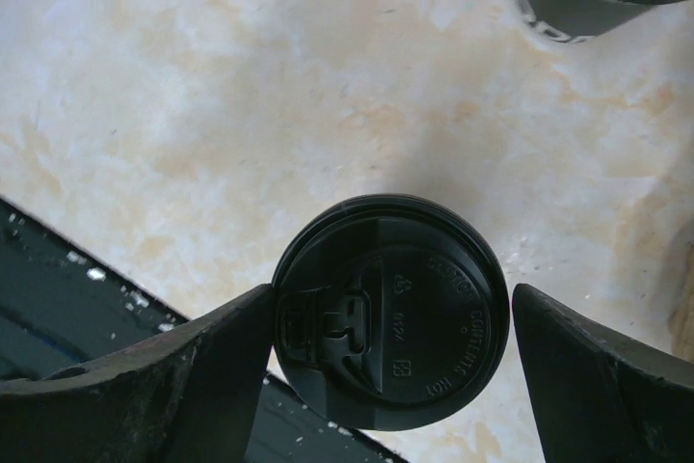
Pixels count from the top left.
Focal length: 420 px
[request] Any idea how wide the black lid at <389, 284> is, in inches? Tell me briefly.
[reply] Probably around 3.1 in.
